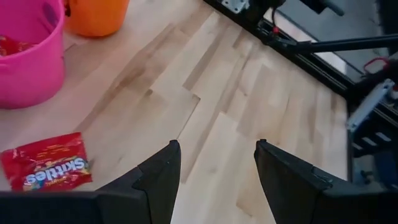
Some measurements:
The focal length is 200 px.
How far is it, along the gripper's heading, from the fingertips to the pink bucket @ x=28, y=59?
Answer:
Around 10.0 cm forward.
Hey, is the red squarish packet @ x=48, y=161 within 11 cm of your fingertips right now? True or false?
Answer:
false
